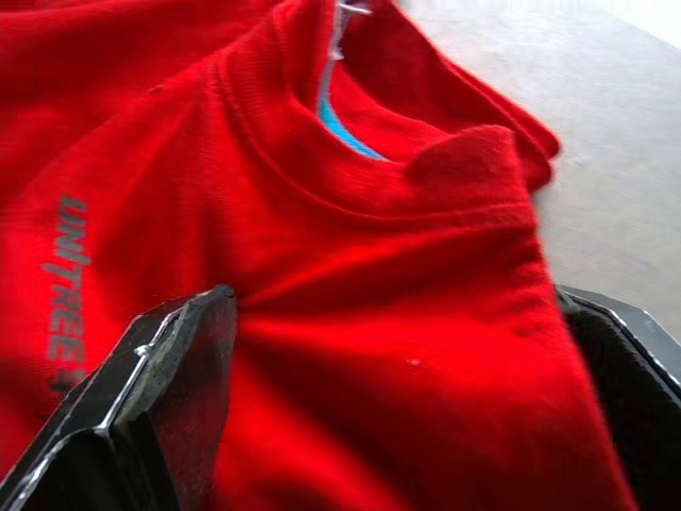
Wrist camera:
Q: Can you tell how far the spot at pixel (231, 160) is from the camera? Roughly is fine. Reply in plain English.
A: Roughly 4 inches from the viewpoint.
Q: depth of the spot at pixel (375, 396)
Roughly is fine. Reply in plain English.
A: It's 3 inches away.
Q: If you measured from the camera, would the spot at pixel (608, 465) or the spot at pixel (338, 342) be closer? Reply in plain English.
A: The spot at pixel (608, 465).
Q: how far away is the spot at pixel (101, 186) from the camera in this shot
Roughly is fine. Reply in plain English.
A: Depth: 4 inches.
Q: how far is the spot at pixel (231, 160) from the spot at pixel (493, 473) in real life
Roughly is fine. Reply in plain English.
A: Best guess: 3 inches.
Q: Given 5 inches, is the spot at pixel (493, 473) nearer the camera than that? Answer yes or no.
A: Yes.
